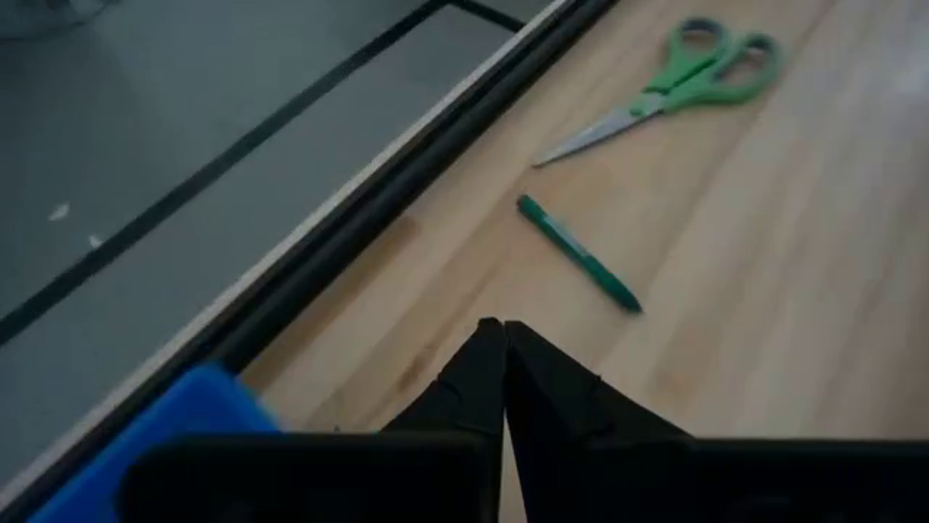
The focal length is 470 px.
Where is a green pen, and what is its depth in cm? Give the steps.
Location: (530, 209)
Edges: (518, 198), (639, 311)
Size in pixels = √((639 - 518)² + (311 - 198)²) = 166 px
Physical size ≈ 8.7 cm
Distance = focal length × physical size / size in pixels = 470 × 8.7 / 166 = 24.6 cm
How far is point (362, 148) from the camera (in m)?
1.434
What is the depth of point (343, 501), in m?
0.035
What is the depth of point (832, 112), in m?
0.297
